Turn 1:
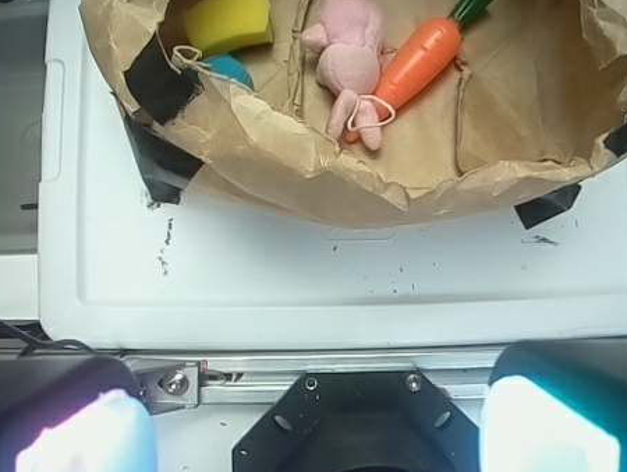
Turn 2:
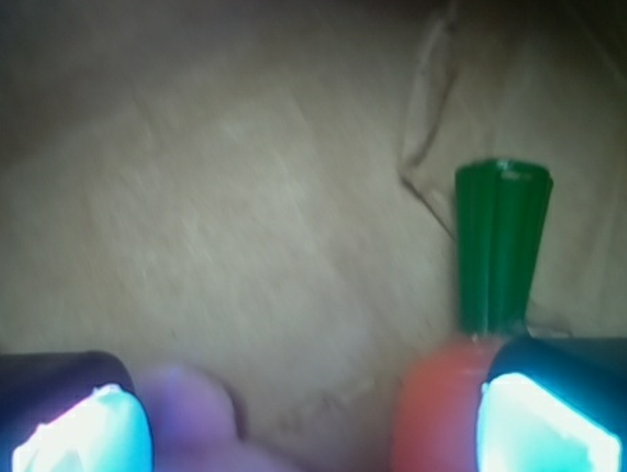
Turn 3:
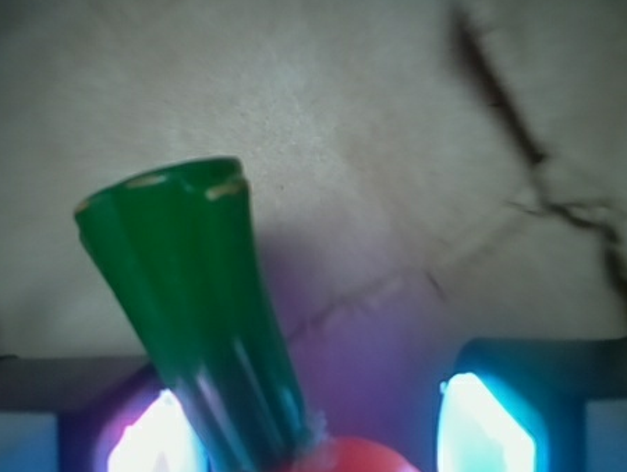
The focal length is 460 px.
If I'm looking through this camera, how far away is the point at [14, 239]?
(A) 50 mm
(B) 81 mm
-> (B) 81 mm
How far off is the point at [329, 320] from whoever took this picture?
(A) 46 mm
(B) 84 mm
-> (B) 84 mm
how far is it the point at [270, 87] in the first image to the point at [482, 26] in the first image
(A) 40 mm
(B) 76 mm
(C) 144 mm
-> (C) 144 mm
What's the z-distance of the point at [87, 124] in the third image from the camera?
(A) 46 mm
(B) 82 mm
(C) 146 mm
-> (B) 82 mm
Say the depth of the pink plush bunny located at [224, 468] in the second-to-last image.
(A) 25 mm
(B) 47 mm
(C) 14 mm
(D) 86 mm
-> (D) 86 mm
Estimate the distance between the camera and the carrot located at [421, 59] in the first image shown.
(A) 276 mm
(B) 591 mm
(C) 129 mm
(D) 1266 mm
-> (A) 276 mm
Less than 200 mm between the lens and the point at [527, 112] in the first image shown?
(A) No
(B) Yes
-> (A) No
